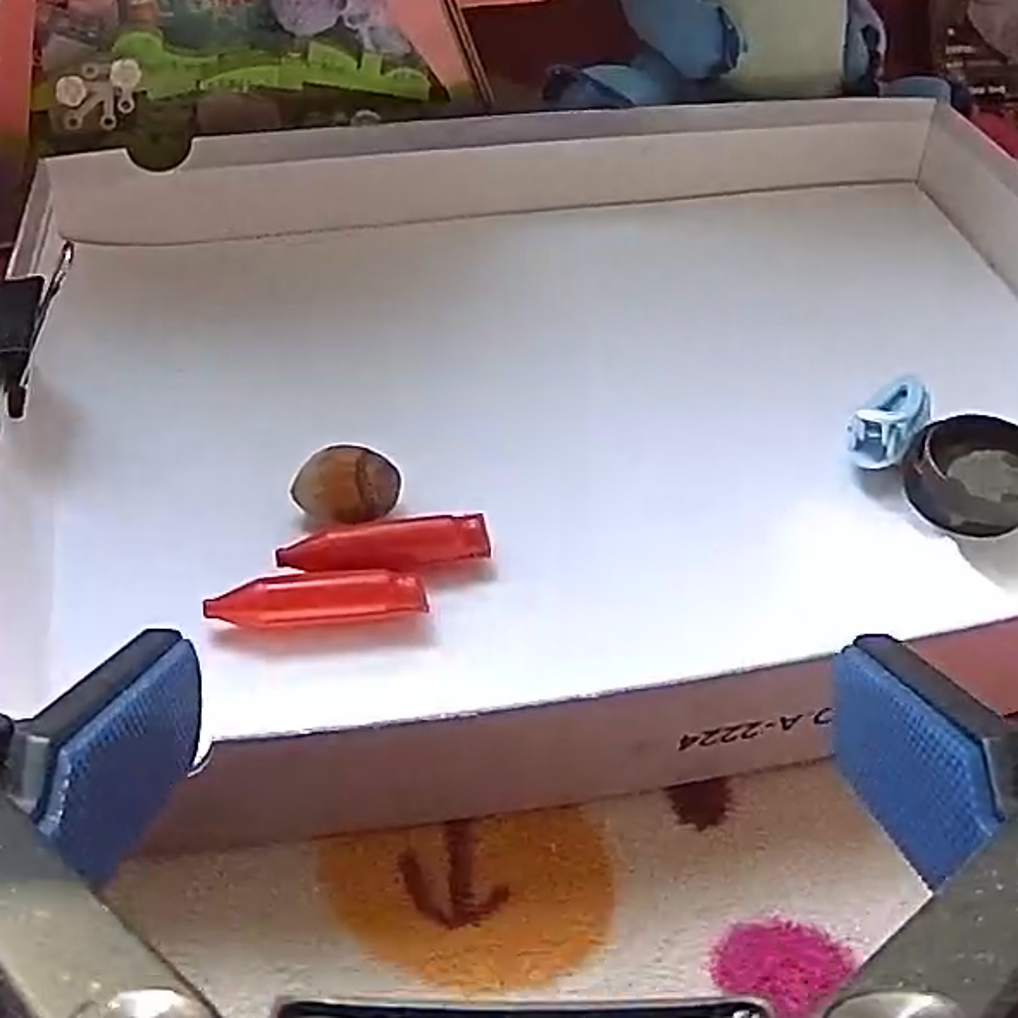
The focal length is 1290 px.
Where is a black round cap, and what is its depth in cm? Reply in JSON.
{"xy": [984, 474], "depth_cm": 29.5}
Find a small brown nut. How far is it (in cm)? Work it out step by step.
Location: (345, 477)
Edges: (290, 490), (401, 477)
Size in the image = sqrt((401 - 290)**2 + (490 - 477)**2) = 112 px
Actual size ~ 2.5 cm
Depth = focal length * actual size / size in the image = 1290 * 2.5 / 112 = 28.8 cm
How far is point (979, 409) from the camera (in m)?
0.33
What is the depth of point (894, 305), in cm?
37.4
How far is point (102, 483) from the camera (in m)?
0.29
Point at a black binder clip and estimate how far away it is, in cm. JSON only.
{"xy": [9, 324], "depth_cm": 28.9}
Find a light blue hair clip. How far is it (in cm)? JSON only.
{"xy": [886, 417], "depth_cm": 30.5}
